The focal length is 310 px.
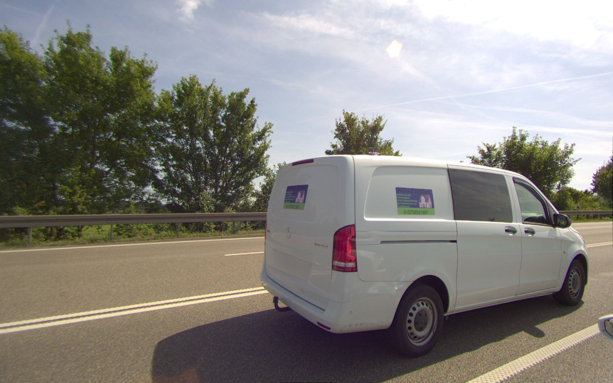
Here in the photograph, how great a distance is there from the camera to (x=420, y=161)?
3.25 meters

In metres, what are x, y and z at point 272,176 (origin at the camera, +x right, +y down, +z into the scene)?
(-0.27, -0.13, 2.36)

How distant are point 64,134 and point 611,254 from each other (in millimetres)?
20307

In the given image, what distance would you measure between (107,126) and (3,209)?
14.0 ft

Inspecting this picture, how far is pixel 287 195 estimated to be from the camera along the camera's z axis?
2.37 m

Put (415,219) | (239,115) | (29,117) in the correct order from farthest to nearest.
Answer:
(29,117) → (415,219) → (239,115)

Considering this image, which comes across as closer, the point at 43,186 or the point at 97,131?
the point at 43,186

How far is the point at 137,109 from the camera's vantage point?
44.2 feet

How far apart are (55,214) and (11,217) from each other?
98 centimetres

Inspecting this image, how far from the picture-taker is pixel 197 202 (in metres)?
2.05

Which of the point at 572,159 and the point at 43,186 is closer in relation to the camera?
the point at 43,186

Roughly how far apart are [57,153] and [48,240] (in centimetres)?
368

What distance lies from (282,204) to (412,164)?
1522 millimetres

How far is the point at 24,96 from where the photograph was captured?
10.3 m

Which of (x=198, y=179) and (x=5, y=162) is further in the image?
(x=5, y=162)

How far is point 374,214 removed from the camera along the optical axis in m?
2.75

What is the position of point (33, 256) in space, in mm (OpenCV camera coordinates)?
(-6301, 1370, 7177)

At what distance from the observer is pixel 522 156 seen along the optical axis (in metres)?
26.1

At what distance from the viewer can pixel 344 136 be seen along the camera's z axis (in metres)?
18.5

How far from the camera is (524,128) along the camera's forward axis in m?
27.0

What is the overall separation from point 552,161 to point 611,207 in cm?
772

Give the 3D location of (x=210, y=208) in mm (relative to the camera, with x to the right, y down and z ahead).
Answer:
(-654, 92, 2090)

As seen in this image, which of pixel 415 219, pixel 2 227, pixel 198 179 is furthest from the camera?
pixel 2 227
